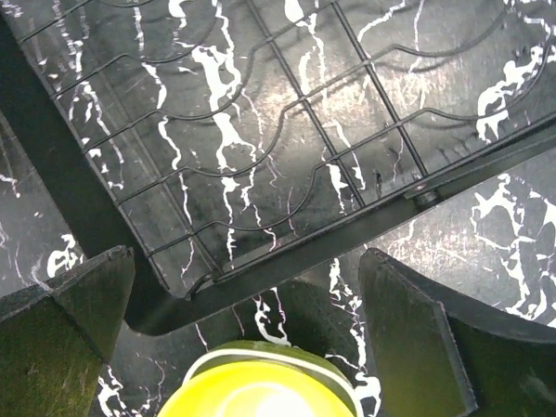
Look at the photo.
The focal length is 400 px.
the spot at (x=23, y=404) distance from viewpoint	80 mm
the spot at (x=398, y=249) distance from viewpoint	244 mm
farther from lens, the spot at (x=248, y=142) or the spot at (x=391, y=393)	The spot at (x=248, y=142)
